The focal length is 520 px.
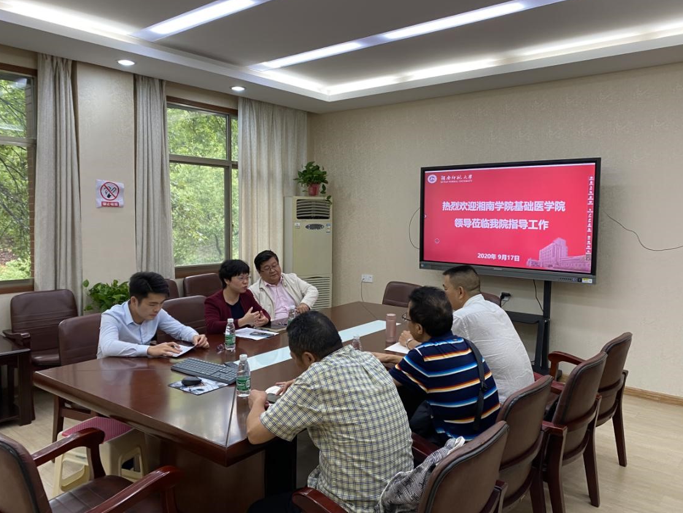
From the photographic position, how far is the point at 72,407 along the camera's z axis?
10.3 feet

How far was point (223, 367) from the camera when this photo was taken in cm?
254

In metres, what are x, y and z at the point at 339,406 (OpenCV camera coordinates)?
(-0.01, 0.47, 1.65)

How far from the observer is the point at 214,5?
11.6 ft

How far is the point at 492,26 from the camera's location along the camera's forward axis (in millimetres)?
3870

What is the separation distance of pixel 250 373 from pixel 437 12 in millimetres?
2715

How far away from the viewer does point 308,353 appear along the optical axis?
1.82 metres

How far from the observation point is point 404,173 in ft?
19.0

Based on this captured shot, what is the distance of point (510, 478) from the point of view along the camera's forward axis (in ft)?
6.54

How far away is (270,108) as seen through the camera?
19.5 ft

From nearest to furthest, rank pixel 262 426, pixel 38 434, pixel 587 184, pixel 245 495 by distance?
pixel 262 426 → pixel 245 495 → pixel 38 434 → pixel 587 184

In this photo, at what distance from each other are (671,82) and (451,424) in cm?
369

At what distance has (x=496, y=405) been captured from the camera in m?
2.16

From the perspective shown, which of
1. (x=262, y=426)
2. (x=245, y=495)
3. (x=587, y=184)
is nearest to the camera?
(x=262, y=426)

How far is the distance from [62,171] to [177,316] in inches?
69.3

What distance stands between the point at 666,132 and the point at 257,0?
132 inches

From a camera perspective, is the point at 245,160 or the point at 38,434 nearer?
the point at 38,434

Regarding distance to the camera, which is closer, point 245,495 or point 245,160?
point 245,495

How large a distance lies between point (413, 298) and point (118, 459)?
1.51 meters

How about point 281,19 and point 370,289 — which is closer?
point 281,19

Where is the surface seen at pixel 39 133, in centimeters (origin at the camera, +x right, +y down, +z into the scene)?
(-247, -101, 425)

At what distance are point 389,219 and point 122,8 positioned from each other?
3373 mm

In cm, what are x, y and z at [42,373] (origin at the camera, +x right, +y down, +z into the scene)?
(-141, 55, 245)
